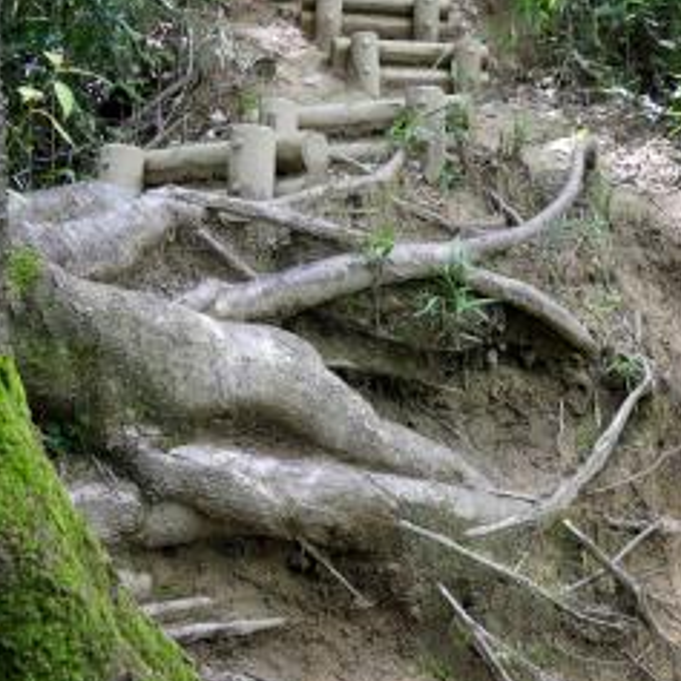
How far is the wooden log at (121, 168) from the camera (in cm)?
538.3
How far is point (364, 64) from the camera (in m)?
7.758
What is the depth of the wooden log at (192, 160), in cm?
562.9
